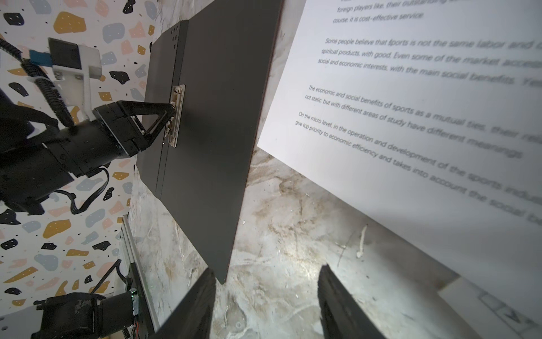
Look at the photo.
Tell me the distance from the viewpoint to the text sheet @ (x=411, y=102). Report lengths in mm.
Looks like 97 millimetres.
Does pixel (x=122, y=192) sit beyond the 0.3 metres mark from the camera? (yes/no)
Yes
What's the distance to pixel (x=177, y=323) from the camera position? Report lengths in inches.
That's 2.4 inches.
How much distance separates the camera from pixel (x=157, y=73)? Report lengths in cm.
It's roughly 44.5 centimetres from the lens.
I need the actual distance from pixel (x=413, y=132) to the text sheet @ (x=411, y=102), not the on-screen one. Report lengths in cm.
Best guess: 1.5 centimetres.
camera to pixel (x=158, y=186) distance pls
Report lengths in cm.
About 38.0 centimetres from the camera.
